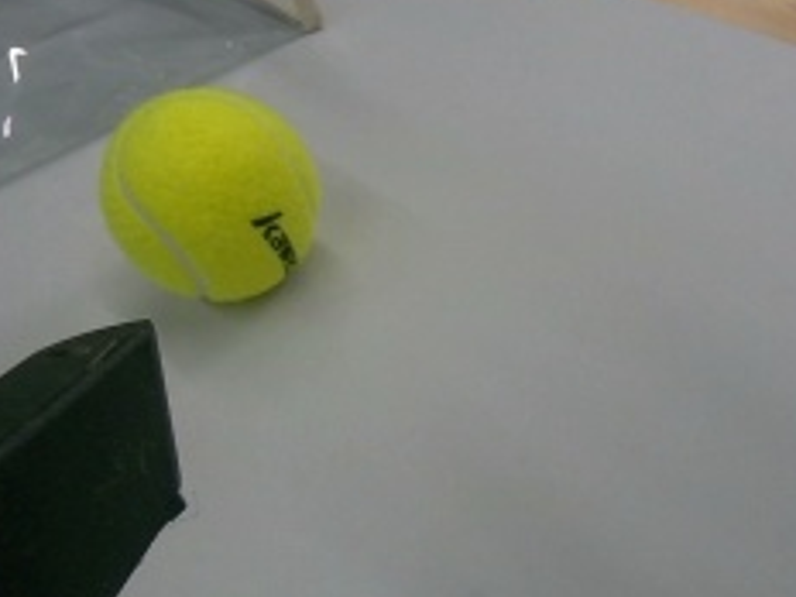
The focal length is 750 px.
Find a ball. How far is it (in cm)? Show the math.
Pixel: (211, 193)
Opposite edges: (101, 195), (320, 195)
Size in pixels = 320 - 101 = 219 px
True size ≈ 6.4 cm
Depth = focal length · true size / size in pixels = 750 · 6.4 / 219 = 21.9 cm
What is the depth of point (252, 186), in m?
0.216
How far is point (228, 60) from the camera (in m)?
0.361
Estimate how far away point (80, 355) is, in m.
0.079
